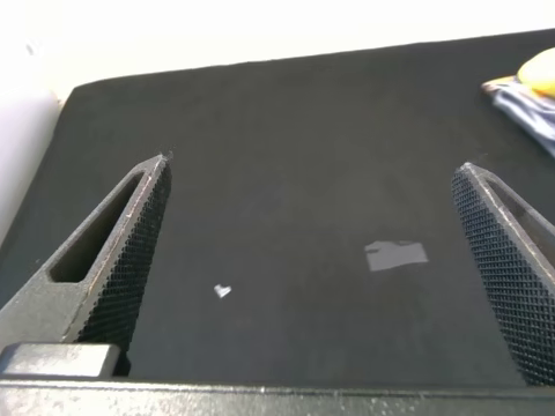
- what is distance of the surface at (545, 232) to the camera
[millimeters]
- about 91 millimeters
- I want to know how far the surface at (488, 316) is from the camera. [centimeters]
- about 33.2 centimeters
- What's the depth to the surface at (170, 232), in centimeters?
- about 43.4 centimeters
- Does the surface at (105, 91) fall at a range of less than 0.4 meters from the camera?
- no
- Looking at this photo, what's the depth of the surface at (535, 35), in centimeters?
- about 69.2 centimeters
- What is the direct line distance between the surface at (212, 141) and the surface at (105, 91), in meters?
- about 0.272 meters
